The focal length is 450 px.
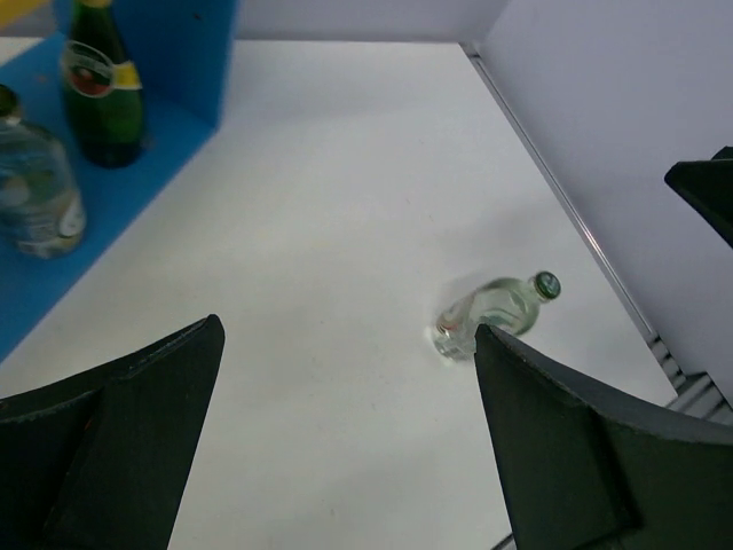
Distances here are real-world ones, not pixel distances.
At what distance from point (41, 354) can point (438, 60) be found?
719 millimetres

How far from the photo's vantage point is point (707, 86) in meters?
0.603

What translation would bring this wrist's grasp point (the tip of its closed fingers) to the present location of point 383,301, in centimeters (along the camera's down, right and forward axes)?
(1.0, 2.7, 37.8)

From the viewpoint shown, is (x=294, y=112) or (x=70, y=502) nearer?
(x=70, y=502)

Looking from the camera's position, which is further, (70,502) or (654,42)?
(654,42)

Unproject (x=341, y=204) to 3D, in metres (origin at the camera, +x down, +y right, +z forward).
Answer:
(-0.092, -0.029, 0.563)

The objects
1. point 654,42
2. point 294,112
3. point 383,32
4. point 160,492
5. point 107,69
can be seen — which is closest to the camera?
point 160,492

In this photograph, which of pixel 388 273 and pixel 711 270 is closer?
pixel 388 273

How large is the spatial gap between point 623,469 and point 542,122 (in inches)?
33.98

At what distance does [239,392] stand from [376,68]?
1.758 ft

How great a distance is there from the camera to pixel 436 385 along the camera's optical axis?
50.9cm

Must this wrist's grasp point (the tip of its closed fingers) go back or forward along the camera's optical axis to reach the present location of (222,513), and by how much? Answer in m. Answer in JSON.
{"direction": "forward", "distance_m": 0.228}

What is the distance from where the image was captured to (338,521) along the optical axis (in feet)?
1.346

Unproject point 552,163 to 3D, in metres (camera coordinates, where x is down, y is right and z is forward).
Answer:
(-0.210, 0.345, 0.819)

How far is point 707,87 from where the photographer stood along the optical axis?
0.603 metres

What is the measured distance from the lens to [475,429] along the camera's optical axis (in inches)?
19.84

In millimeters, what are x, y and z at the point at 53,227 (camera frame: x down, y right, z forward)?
(-40, -247, 352)

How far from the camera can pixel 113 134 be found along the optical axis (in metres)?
0.415

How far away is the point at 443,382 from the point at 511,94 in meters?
0.612

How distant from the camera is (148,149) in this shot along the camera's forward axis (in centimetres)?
48.1

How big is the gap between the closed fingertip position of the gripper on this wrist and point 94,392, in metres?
0.079

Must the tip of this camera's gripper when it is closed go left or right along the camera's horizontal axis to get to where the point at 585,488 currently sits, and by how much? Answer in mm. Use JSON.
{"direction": "right", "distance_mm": 43}

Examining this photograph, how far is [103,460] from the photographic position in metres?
0.084

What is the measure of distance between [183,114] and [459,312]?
1.268ft

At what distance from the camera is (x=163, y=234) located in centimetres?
45.9

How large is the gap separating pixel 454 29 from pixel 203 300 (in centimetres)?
67.6

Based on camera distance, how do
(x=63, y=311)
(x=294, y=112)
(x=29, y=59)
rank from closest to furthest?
(x=63, y=311) < (x=29, y=59) < (x=294, y=112)
